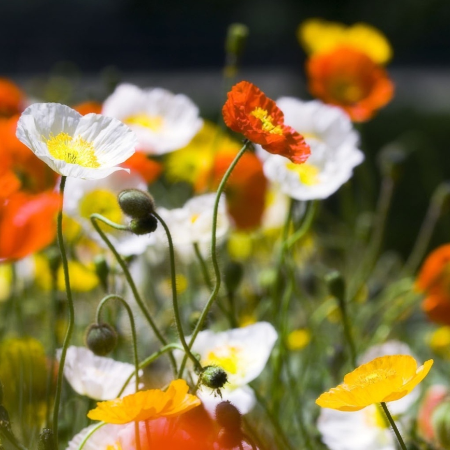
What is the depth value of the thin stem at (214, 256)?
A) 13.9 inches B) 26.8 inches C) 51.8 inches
B
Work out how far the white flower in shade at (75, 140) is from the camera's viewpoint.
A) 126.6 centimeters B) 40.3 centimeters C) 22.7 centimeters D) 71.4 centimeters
D
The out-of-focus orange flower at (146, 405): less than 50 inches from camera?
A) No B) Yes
B
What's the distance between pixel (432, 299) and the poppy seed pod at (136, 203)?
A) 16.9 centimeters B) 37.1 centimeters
B
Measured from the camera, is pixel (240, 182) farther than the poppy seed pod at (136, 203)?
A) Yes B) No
A
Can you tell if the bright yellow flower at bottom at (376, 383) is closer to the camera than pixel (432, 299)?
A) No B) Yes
B
